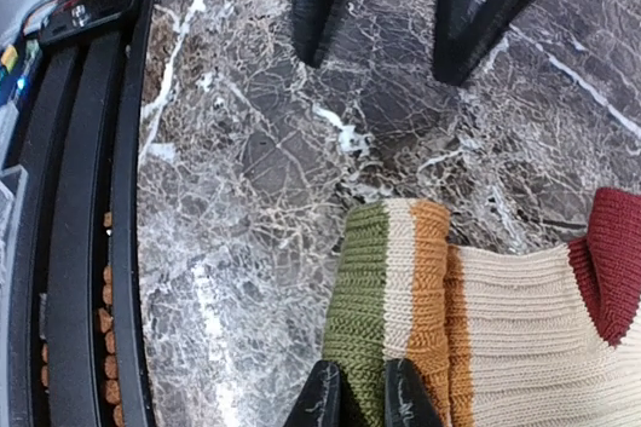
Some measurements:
Prompt: What horizontal-and-vertical displacement aligns the gripper with the black edge rail seen at (79,240)?
Response: left: 10.6 cm; up: 0.8 cm

Prompt: What's the left-right separation from the fingertips to the bundled striped sock?
Response: right: 7.7 cm

Prompt: Along the approach vector, what's the offset from the TCP to the black edge rail seen at (79,240)?
Response: 4.2 cm

Prompt: Where along the depth axis is the bundled striped sock, counting from the camera?
Response: 10.5 cm

